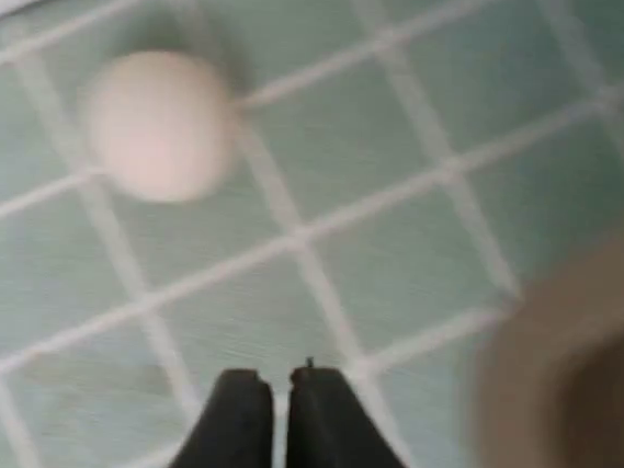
Query: I want to know how far the loose ball @ 159,122 is from the camera. Report lengths in cm. Number only.
Result: 26.5
Query: How far does the camera sit from pixel 615,181? Report lengths in cm. Number only.
Result: 27.2
Query: please estimate depth for pixel 71,340
Report lengths in cm. Number only.
Result: 26.4
Query: Give me the range from the camera to pixel 22,223. Report lengths in cm. Number only.
Result: 26.4
